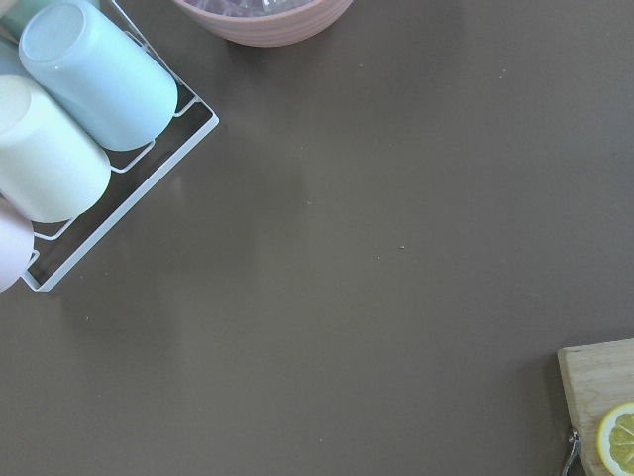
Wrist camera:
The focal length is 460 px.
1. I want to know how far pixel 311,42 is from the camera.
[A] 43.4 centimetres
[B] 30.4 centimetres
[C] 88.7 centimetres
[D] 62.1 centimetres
[A] 43.4 centimetres
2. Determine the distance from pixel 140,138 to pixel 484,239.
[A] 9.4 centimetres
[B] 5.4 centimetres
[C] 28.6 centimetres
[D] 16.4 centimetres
[C] 28.6 centimetres
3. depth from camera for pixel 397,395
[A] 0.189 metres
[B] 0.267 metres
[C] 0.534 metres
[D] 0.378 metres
[D] 0.378 metres
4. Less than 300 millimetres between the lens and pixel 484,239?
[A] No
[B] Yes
[A] No
